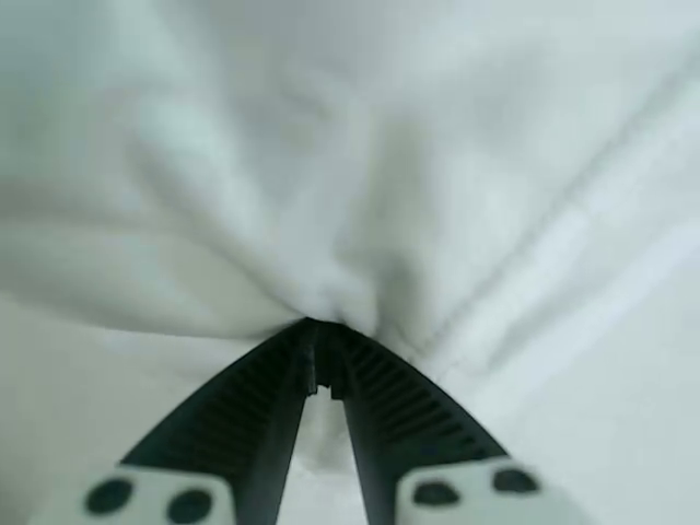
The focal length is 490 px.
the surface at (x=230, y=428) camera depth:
92 mm
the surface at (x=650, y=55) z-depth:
96 mm
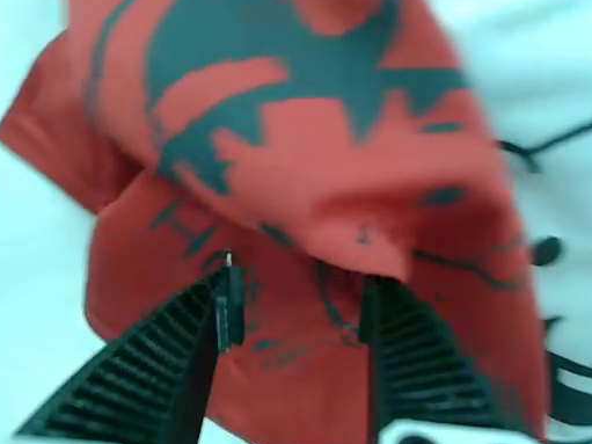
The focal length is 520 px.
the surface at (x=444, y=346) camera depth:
100 mm
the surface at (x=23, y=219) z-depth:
223 mm
